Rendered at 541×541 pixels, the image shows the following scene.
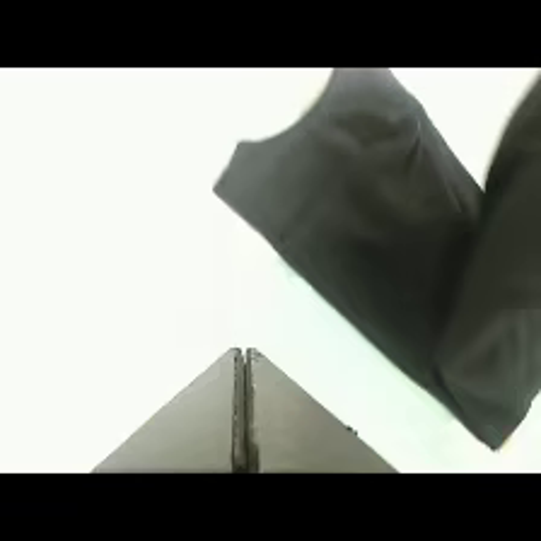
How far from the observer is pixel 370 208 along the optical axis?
18.62 inches

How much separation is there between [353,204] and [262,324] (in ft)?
0.412

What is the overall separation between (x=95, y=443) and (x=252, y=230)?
185 millimetres

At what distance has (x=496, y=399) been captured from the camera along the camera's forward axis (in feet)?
1.702

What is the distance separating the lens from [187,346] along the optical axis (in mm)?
407

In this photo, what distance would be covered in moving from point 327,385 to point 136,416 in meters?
0.152

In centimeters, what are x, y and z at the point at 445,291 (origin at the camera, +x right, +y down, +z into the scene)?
(16.5, 1.0, 49.6)

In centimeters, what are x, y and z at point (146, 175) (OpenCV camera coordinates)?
(-7.4, -7.3, 40.3)

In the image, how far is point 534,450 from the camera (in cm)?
54.8

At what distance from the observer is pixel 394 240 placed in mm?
480

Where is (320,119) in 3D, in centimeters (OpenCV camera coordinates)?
(5.4, -12.8, 46.2)

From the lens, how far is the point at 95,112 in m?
0.392

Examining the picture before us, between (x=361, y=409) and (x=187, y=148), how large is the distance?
245mm

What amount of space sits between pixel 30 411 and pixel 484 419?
0.382 m

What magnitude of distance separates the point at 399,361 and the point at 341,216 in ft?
0.431

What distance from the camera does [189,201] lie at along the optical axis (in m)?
0.415

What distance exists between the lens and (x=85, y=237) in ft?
1.257

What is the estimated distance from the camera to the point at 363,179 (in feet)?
1.547
